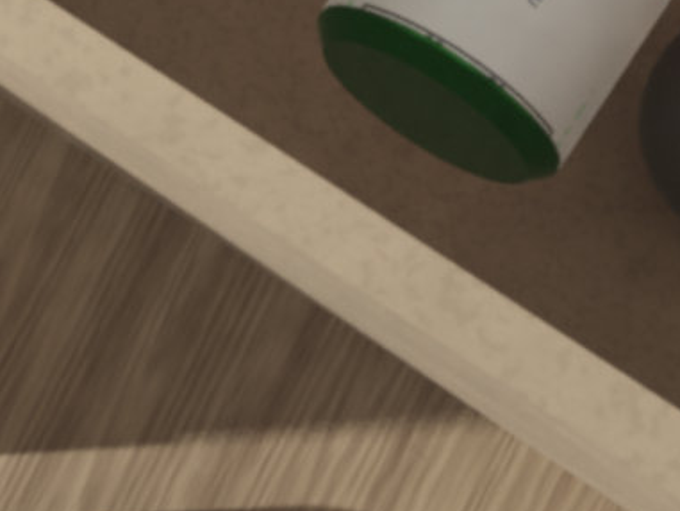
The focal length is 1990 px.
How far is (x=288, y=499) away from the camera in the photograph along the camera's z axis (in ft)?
1.572

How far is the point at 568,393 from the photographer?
0.260 meters

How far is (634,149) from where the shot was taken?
48.0cm

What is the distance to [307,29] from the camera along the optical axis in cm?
48.6

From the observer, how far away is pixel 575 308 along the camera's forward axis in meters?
0.477

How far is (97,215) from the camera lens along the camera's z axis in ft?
1.600

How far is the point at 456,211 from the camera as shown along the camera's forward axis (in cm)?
48.1
